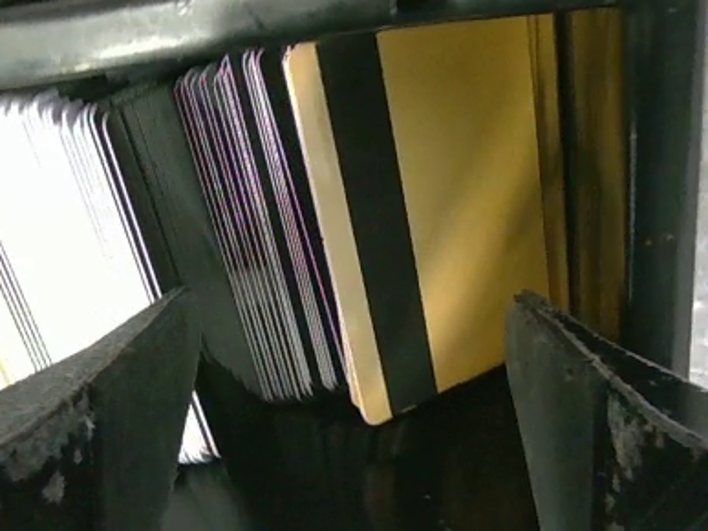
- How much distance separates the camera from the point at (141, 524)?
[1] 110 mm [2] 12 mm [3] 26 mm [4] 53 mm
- 1
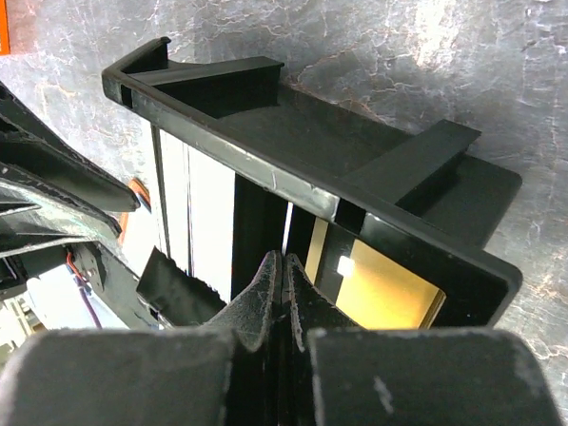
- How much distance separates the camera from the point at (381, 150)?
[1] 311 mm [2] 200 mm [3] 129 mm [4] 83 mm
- 3
